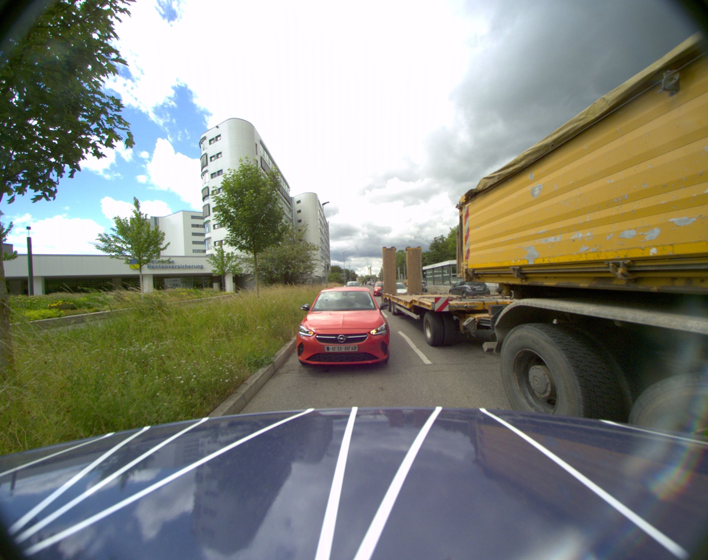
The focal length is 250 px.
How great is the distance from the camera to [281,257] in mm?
18949

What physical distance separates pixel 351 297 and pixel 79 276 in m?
43.6

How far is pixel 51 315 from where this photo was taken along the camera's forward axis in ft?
33.8

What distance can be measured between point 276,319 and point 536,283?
20.0 feet

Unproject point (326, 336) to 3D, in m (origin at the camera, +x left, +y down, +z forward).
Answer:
(0.49, 0.89, 4.16)

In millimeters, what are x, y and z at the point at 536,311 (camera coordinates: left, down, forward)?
(-2066, 330, 2844)

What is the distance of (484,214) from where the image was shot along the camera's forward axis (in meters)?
2.93

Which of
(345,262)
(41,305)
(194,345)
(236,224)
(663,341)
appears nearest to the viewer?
(663,341)

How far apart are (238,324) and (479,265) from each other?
549 cm

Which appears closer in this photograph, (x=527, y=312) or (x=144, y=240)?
(x=527, y=312)

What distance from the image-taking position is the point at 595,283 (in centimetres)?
161

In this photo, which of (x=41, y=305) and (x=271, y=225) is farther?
(x=41, y=305)

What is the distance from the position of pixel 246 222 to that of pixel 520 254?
1056 cm

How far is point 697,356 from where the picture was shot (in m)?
1.25

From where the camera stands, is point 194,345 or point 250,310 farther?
point 250,310

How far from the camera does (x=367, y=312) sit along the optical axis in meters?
6.10

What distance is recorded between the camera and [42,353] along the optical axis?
472cm

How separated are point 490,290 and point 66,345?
25.6ft

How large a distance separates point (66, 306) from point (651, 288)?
18.8 metres

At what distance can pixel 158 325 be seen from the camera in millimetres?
5785

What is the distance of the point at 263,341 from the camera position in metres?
5.44

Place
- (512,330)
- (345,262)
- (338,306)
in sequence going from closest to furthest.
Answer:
(512,330), (338,306), (345,262)

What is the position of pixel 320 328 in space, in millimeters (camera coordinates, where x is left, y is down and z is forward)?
(607, 803, 4366)
